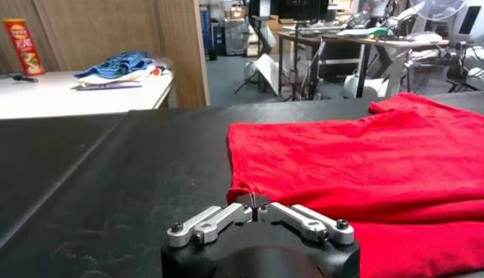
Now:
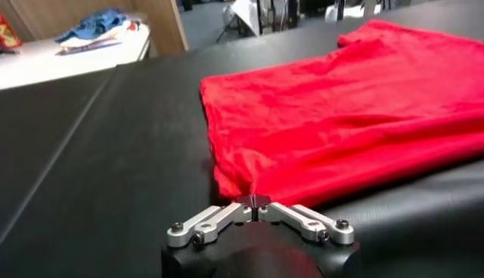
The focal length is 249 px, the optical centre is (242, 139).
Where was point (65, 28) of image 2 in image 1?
[90, 64]
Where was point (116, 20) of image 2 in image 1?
[141, 63]
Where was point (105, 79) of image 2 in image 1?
[112, 126]
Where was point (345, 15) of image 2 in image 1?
[366, 85]
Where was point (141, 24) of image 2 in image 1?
[166, 70]
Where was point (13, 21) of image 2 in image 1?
[44, 51]
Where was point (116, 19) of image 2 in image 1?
[142, 62]
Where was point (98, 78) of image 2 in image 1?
[105, 124]
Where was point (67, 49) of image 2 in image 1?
[85, 85]
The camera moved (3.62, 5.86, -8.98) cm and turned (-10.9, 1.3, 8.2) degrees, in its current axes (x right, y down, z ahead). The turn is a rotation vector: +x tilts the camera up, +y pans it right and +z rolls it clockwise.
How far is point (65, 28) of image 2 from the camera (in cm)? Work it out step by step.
Match in image 1: (90, 64)
Lens distortion: small
Corrected for the turn = (90, 64) rotated by (10.9, -1.3, -8.2) degrees = (57, 33)
Disparity in x = 57 - 65 = -8 px, too small to triangulate
Depth: about 119.3 cm
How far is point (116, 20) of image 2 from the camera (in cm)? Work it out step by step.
Match in image 1: (141, 63)
Lens distortion: small
Corrected for the turn = (141, 63) rotated by (10.9, -1.3, -8.2) degrees = (112, 24)
Disparity in x = 112 - 116 = -4 px, too small to triangulate
Depth: about 85.3 cm
